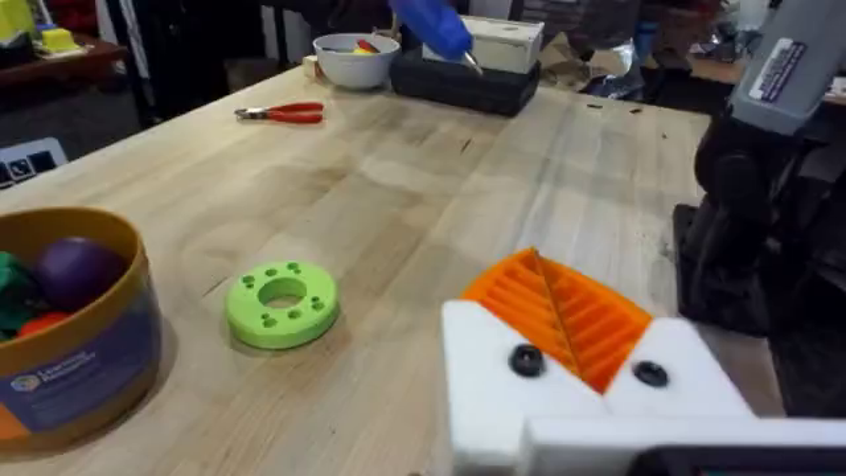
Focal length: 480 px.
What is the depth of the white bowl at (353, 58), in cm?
82.2
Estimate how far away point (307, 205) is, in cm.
53.6
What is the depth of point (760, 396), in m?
0.354
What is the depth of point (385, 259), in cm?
46.1
